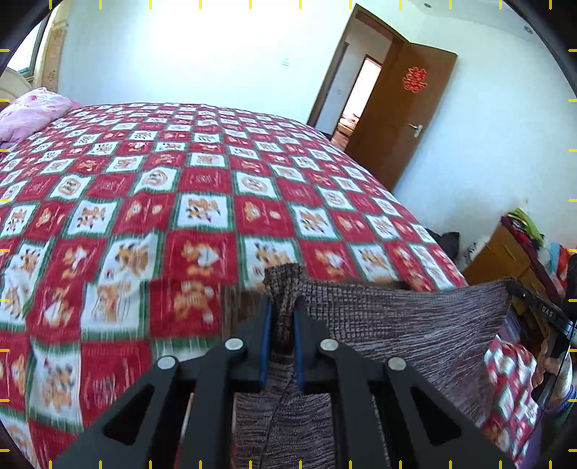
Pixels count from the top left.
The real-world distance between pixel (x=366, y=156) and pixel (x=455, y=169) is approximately 109 centimeters.
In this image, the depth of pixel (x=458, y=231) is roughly 146 centimeters.
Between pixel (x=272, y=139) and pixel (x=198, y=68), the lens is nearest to pixel (x=272, y=139).
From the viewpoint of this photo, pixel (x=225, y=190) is 36 centimeters away.
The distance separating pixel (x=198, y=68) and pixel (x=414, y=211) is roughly 236 centimeters.
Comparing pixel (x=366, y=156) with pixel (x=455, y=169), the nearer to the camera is pixel (x=455, y=169).
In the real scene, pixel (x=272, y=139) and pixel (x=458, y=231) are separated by 175 centimeters, point to point.
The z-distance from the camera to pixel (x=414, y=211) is 188 centimeters.
